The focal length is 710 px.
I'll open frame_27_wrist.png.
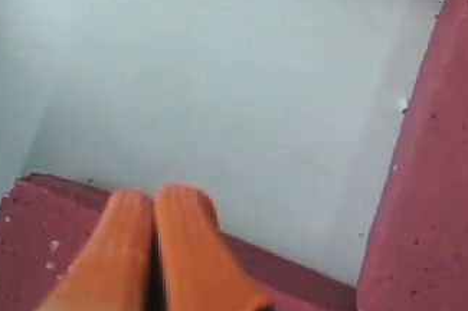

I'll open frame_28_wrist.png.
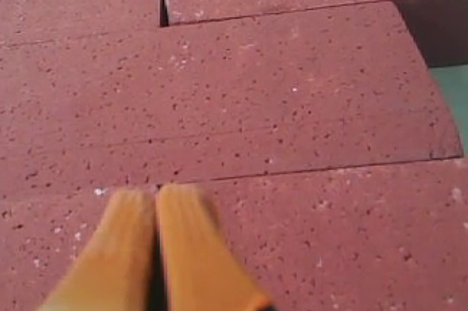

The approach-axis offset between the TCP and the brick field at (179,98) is 20.8 cm.
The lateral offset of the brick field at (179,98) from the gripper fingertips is 1.2 cm right.
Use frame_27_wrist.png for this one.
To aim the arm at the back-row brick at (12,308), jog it 5.1 cm left and 10.2 cm down.
